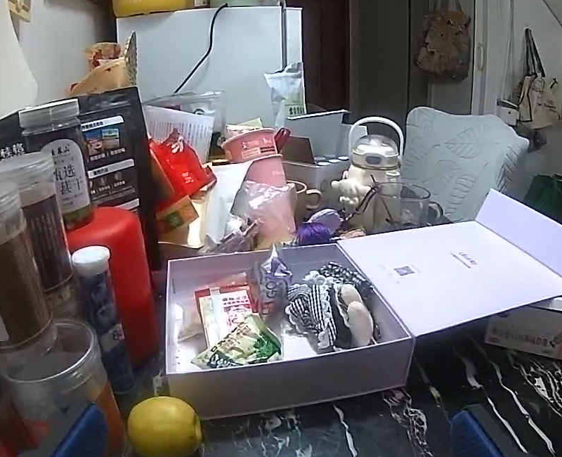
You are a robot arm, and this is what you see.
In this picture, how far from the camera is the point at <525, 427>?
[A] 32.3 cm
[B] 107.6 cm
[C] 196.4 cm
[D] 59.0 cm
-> A
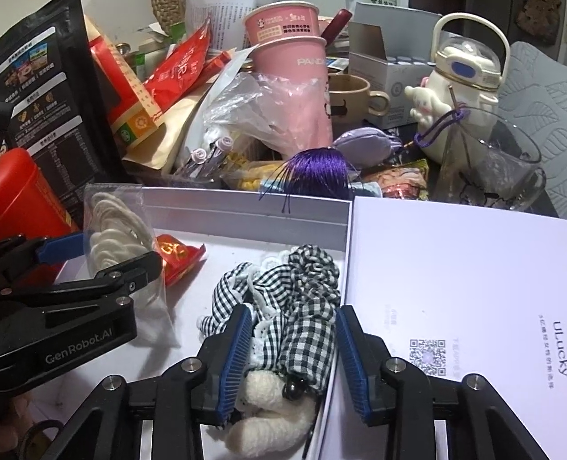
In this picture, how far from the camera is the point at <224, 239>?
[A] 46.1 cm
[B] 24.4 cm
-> B
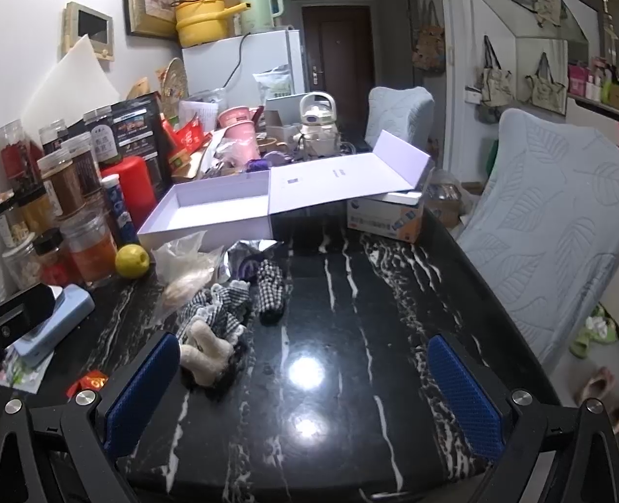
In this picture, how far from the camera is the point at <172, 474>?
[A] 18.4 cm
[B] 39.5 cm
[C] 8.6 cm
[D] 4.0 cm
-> A
